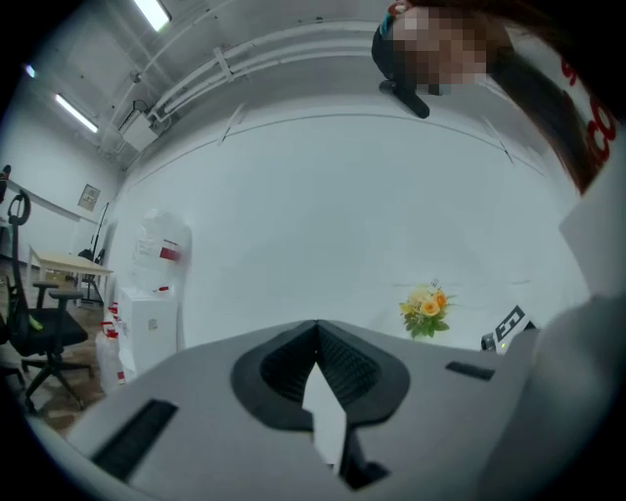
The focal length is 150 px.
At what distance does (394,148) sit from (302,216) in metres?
0.627

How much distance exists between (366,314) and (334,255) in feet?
0.820

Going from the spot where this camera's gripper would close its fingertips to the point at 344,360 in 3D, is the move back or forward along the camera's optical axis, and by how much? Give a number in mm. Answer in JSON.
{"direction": "back", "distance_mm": 42}

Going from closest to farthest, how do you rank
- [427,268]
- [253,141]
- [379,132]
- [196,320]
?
[427,268], [196,320], [379,132], [253,141]

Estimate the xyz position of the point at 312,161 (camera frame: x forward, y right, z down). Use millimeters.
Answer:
(698, -3, -452)

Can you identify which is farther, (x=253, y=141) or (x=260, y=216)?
(x=253, y=141)

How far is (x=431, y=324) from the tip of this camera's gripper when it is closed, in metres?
0.374

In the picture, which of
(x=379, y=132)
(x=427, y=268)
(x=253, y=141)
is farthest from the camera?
(x=253, y=141)

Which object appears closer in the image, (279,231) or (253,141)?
(279,231)

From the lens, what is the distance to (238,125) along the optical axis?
3.124 feet

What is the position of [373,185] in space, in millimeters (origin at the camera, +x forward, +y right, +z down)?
(609, 271, -288)

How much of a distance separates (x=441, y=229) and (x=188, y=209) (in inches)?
56.05

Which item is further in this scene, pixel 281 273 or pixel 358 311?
pixel 281 273

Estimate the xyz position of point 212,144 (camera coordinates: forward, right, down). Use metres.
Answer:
(0.961, -0.860, -0.901)

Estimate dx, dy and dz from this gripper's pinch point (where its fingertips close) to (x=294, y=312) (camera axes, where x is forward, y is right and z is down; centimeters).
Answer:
(42.7, -7.8, 19.0)

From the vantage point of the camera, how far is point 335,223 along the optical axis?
0.595 metres

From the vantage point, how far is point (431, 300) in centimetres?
27.7

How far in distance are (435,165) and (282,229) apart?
0.854m

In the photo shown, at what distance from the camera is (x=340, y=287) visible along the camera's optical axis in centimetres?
53.2

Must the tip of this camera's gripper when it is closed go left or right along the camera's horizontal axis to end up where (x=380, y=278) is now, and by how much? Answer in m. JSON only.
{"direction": "right", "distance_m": 0.240}

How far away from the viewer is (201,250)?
2.274ft

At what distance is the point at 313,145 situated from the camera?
0.730 metres

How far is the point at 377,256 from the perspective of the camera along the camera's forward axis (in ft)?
1.754

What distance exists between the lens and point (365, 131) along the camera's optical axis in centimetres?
70.0

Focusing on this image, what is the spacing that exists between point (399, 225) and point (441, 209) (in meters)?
0.239

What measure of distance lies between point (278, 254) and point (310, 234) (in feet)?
0.523

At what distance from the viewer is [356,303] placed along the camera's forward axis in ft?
1.664
